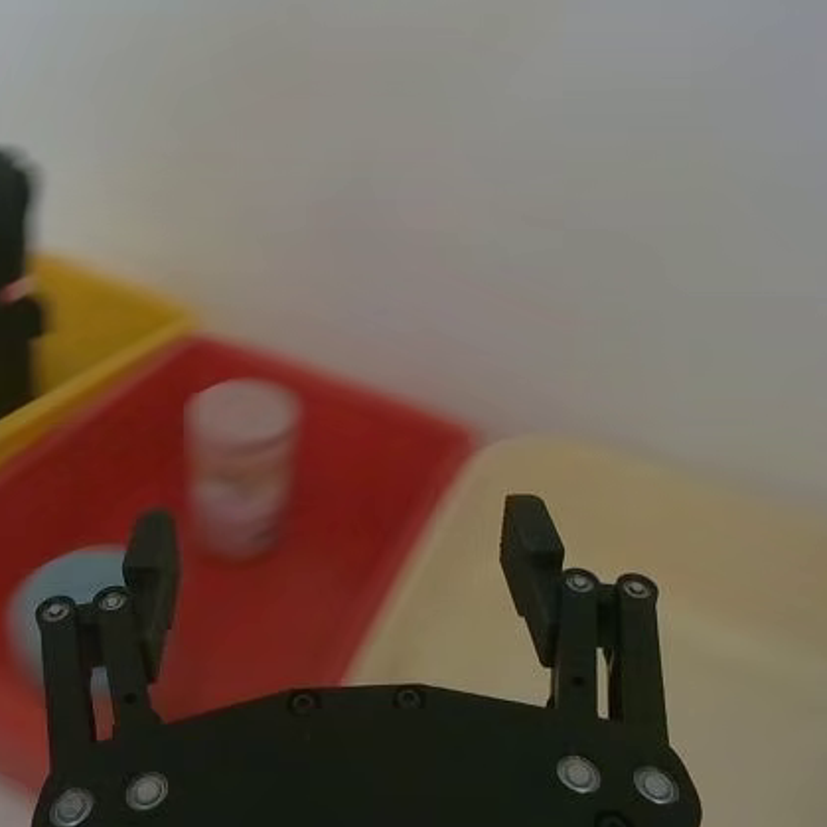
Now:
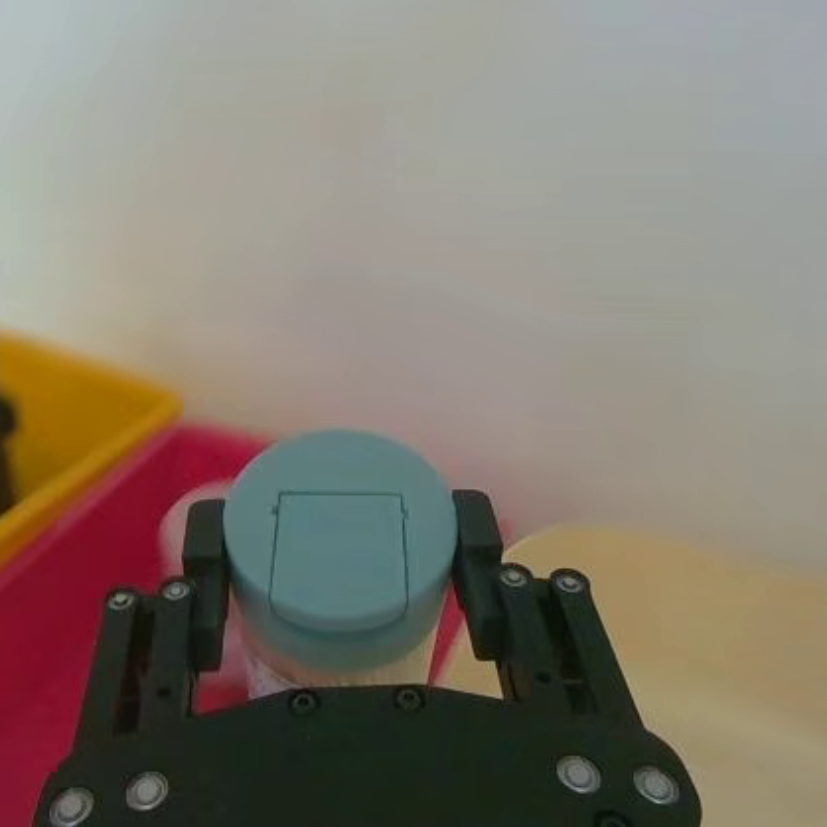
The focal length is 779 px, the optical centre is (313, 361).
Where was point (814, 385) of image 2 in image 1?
[739, 333]
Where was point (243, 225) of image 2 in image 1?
[260, 166]
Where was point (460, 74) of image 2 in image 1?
[471, 44]
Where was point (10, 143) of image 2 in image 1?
[42, 73]
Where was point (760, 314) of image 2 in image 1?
[702, 270]
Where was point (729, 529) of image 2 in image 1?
[660, 457]
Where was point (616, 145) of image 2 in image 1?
[597, 117]
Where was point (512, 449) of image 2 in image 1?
[482, 380]
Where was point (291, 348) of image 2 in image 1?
[292, 281]
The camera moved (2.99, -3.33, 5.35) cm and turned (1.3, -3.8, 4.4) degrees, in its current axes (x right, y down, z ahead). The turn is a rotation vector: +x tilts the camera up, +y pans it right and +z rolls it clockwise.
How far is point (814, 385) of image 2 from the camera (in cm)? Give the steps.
In image 1: (739, 333)
Lens distortion: small
Without the rotation = (739, 333) rotated by (-1.3, 3.8, -4.4) degrees = (805, 314)
Shift in y = 314 - 385 = -71 px
Pixels from centre = 314 - 361 = -47 px
Depth = (focal length × move down - pixels from centre × move ahead) / shift = (779 × (-3.33) - (-47) × 5.35) / (-71) = (-2594.07 - (-251.45)) / (-71) = -2342.62 / (-71) = 33.0 cm
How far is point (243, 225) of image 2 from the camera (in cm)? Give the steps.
In image 1: (260, 166)
Lens distortion: small
Without the rotation = (260, 166) rotated by (-1.3, 3.8, -4.4) degrees = (298, 188)
Shift in x = 298 - 243 = 55 px
Pixels from centre = 298 - 313 = -15 px
Depth = (focal length × move right - pixels from centre × move ahead) / shift = (779 × 2.99 - (-15) × 5.35) / 55 = (2329.21 - (-80.25)) / 55 = 2409.46 / 55 = 43.8 cm
